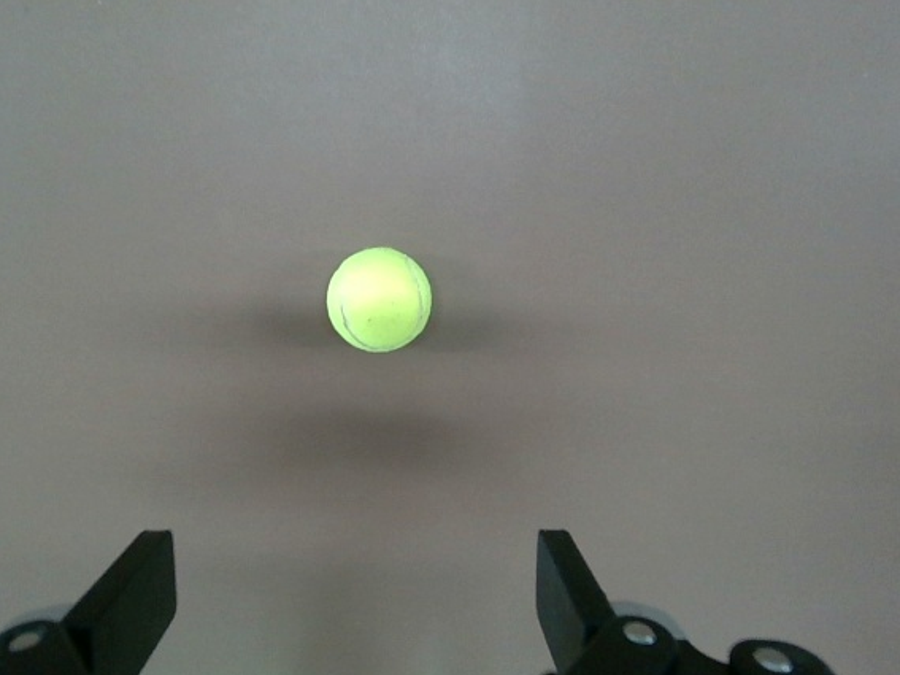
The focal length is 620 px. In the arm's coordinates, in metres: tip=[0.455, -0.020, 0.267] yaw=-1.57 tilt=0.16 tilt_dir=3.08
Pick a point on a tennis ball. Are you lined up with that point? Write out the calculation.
Tennis ball: at (380, 291)
Spot straight below the gripper: (383, 324)
Error right in the picture ≈ -0.002 m
Error up in the picture ≈ 0.020 m
Picture right, in the arm's axes = (cos(yaw), sin(yaw)) = (cos(-1.57), sin(-1.57)) = (0.001, -1.000)
Picture up, in the arm's axes = (-sin(yaw), cos(yaw)) = (1.000, 0.001)
Move = error right · picture right + error up · picture up = -0.002 · (0.001, -1.000) + 0.020 · (1.000, 0.001) = (0.020, 0.002) m
New position = tip + move = (0.455, -0.020) + (0.020, 0.002) = (0.475, -0.018) m
Distance to move = √(0.020² + 0.002²) = 0.02010 m
Lined up (within 0.02 m)? 0.02010 ≥ 0.02, so no
